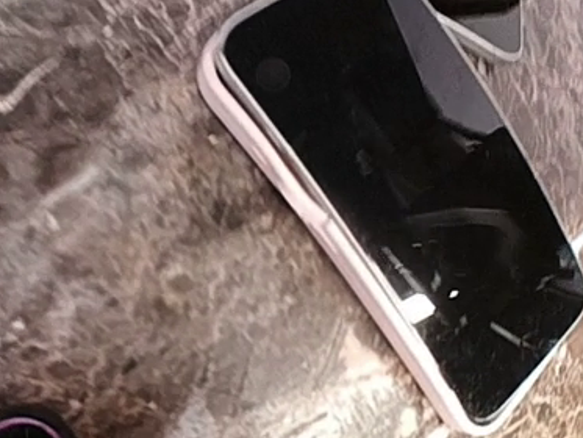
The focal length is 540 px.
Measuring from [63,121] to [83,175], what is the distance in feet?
0.056

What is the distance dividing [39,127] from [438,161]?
116mm

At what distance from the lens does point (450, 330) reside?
155 millimetres

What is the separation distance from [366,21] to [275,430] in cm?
12.3

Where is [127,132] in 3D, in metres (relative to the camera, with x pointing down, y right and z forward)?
(-0.025, -0.045, 0.144)

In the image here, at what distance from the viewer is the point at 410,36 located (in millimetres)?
160

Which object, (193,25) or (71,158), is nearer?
(71,158)

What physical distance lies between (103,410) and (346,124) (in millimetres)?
102

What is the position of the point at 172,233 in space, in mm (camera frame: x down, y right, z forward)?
(4, -32, 143)

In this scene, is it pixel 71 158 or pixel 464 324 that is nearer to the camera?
pixel 71 158

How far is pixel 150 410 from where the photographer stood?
0.434 feet

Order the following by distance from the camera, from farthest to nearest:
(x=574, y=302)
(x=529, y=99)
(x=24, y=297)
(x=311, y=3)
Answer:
1. (x=529, y=99)
2. (x=574, y=302)
3. (x=311, y=3)
4. (x=24, y=297)

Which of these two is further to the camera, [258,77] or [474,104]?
[474,104]

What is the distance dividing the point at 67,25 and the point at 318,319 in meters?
0.114

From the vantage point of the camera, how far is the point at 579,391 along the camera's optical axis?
0.193 metres

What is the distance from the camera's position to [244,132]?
0.145 metres

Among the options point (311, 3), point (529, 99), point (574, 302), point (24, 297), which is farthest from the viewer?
point (529, 99)

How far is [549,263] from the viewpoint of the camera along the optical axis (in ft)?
0.562

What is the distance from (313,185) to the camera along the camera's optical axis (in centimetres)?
14.4

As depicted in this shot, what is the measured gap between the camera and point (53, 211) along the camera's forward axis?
0.132 metres

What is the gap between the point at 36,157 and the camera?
0.133m

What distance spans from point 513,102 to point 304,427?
0.490 feet

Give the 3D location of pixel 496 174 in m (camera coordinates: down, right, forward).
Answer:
(-0.015, 0.067, 0.166)
